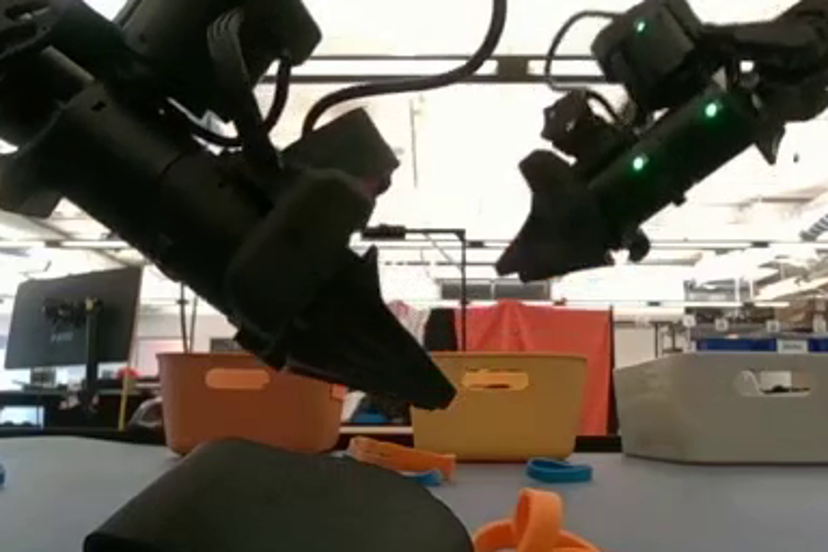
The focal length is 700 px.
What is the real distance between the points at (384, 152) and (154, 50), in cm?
10.3
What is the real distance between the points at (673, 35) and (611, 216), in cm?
13.2
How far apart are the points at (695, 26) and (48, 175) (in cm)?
43.9
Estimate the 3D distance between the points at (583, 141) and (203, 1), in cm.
31.2
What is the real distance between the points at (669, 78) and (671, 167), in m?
0.07
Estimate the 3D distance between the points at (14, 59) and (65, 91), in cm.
3.0
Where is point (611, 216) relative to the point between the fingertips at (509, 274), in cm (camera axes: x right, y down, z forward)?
6.7, -3.6, -6.7
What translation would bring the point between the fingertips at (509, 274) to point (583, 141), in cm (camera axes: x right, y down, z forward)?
4.8, -9.4, -6.0
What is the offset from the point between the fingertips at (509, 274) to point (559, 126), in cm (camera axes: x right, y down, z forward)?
3.0, -10.4, -6.3
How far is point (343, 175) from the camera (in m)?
0.24
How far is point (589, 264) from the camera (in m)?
0.58
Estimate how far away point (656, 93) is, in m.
0.52
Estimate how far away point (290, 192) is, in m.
0.24
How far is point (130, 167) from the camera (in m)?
0.29
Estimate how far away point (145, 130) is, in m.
0.30
